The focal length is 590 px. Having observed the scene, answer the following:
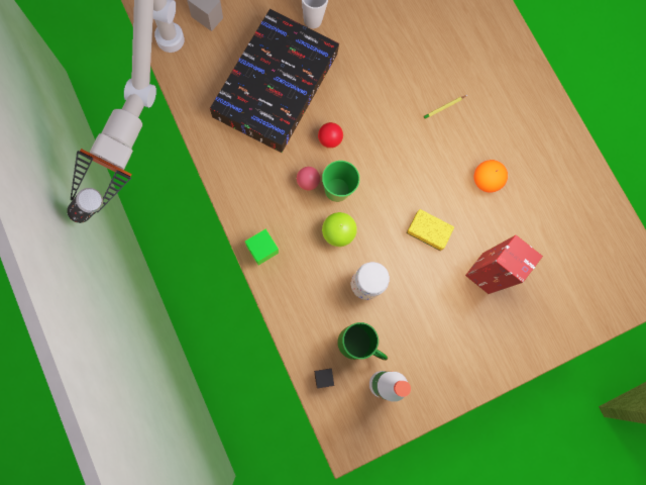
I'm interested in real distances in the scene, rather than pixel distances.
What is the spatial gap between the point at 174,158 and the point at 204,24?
0.881 meters

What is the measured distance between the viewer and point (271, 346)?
7.106ft

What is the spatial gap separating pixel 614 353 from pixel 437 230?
4.203 ft

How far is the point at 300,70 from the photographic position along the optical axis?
142.3 centimetres

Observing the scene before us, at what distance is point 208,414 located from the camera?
6.772 feet

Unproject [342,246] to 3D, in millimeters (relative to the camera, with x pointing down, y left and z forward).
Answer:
(8, -45, 1358)

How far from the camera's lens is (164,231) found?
2.223 m

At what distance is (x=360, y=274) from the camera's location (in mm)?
1278

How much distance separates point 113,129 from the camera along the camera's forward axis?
1.286 m

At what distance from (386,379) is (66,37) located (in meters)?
1.986

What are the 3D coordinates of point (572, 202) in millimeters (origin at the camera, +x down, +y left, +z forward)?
(-98, -617, 1463)

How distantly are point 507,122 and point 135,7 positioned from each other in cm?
92.2

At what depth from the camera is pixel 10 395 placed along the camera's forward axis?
81.29 inches

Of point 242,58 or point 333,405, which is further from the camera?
point 242,58

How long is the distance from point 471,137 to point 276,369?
1.130 meters

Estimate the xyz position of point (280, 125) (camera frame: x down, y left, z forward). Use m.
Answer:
(-0.277, 0.102, 1.390)

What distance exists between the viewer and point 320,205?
1415mm

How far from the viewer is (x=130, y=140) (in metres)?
1.308

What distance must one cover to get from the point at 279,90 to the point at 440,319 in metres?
0.667
